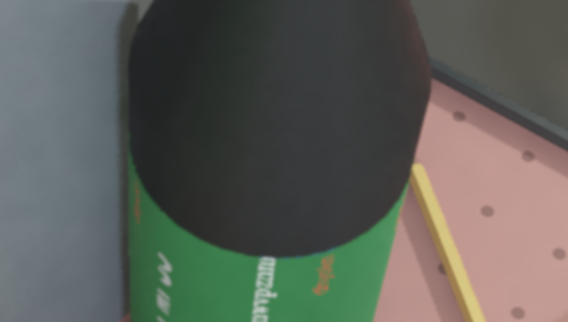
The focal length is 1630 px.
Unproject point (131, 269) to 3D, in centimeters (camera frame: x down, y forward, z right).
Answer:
(2.5, 37.4, -3.5)

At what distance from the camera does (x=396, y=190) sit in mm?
328

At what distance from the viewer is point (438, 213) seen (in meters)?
0.465

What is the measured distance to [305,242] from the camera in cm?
32.1

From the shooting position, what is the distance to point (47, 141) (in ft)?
1.131

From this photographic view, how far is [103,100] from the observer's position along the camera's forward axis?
1.161 ft

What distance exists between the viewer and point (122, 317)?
443 mm

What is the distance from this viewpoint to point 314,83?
29.1 centimetres

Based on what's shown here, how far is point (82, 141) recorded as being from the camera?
0.358 m

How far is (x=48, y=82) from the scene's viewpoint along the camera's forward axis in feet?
1.082

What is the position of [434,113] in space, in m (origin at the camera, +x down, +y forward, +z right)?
(-0.014, 0.490, 0.045)

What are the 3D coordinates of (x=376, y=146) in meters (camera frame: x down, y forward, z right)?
(-0.003, 0.307, 0.017)
